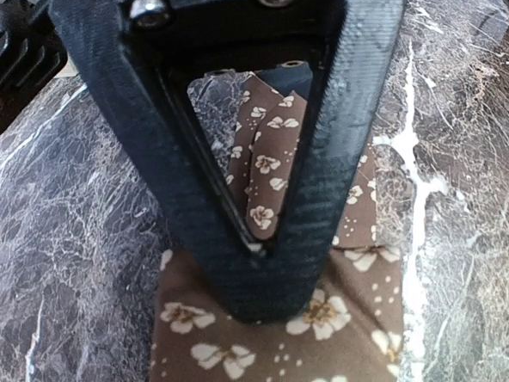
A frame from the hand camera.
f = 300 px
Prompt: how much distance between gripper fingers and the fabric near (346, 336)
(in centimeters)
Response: 4.1

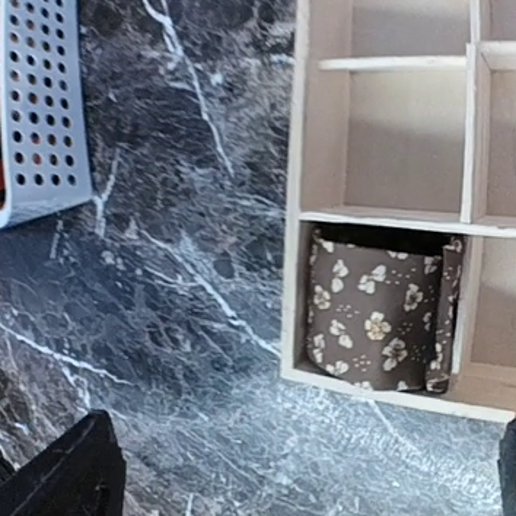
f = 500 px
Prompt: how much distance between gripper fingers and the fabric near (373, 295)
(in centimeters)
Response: 10.4

